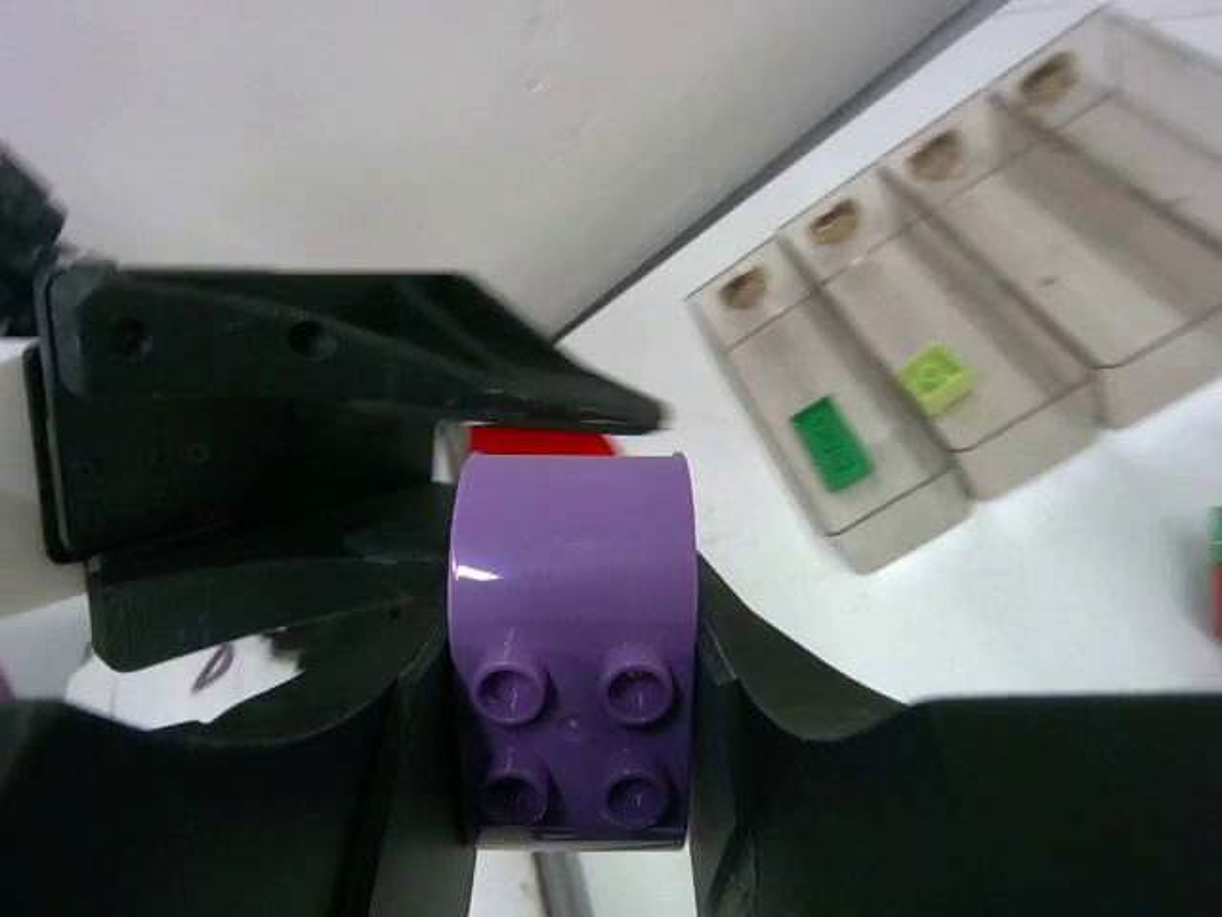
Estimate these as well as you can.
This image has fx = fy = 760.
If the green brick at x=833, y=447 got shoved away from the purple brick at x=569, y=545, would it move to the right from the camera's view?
yes
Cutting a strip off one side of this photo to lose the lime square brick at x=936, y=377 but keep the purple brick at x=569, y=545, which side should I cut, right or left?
right
